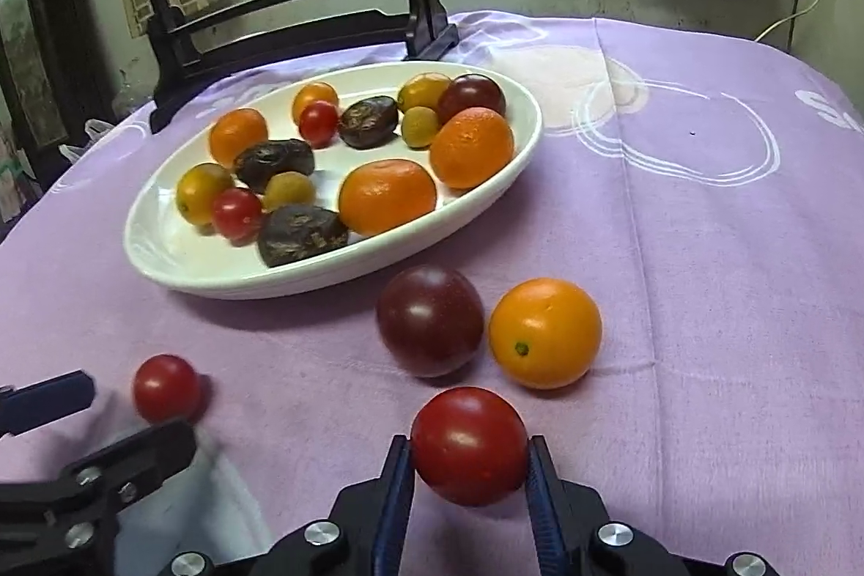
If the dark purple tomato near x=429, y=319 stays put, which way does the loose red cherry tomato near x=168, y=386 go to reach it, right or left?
right
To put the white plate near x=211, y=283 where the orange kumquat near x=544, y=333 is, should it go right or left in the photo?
right
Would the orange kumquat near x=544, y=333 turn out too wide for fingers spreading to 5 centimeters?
no
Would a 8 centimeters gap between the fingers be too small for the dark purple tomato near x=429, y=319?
no
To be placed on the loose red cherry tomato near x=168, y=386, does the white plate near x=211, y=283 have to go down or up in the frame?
down
